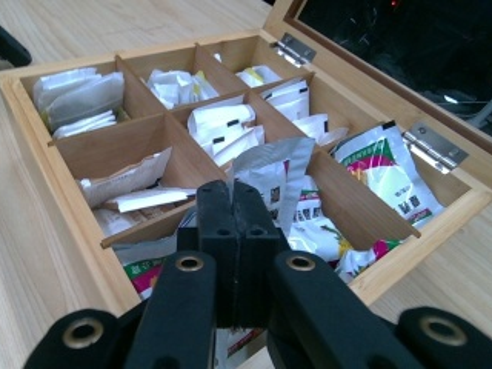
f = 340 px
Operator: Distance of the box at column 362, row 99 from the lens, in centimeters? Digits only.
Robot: 25.4
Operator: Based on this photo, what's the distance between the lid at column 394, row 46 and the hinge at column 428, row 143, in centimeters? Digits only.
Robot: 195.0
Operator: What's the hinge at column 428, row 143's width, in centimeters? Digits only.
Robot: 2.0
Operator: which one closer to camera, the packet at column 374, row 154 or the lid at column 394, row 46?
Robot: packet
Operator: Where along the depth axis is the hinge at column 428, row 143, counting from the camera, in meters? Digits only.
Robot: 0.226
